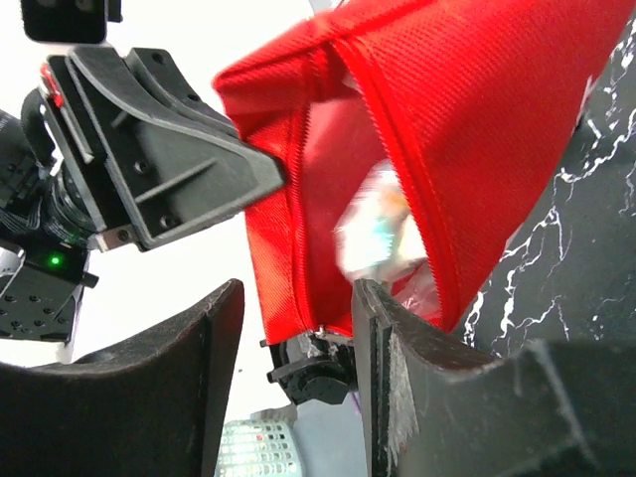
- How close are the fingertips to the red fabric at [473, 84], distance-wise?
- Roughly 90 millimetres
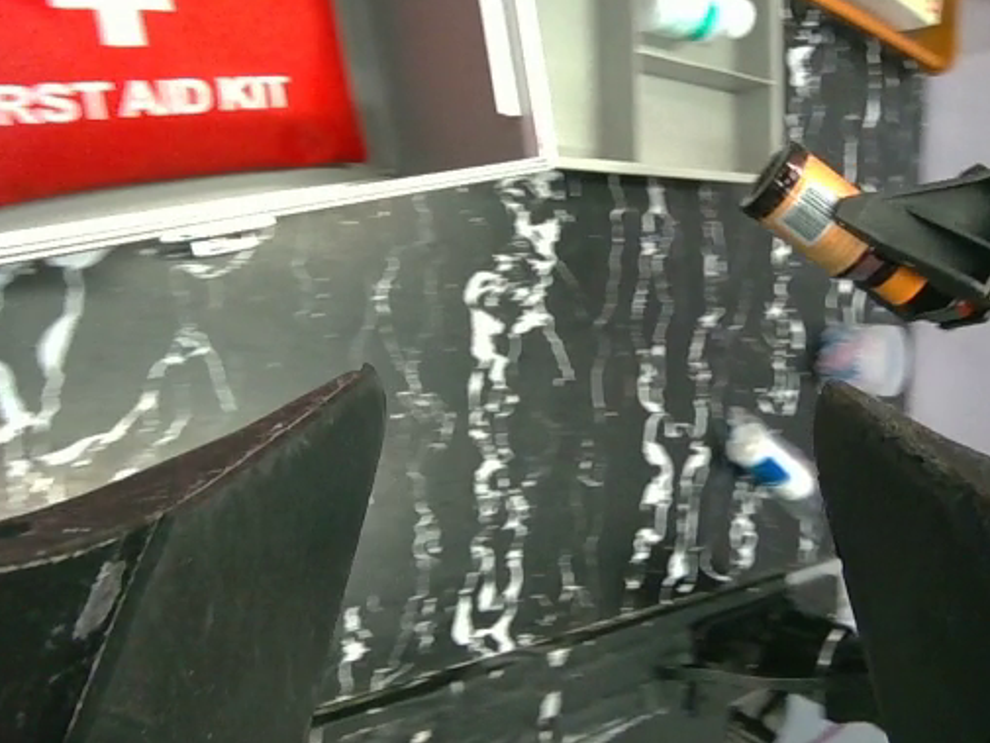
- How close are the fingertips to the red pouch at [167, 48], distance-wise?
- Roughly 228 millimetres
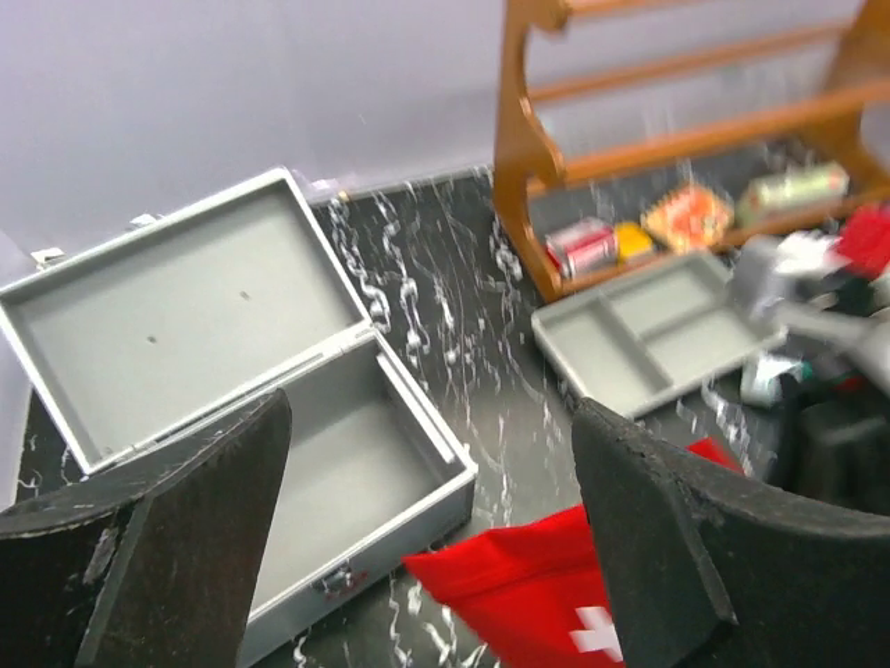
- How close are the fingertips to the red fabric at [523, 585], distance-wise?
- Roughly 177 millimetres
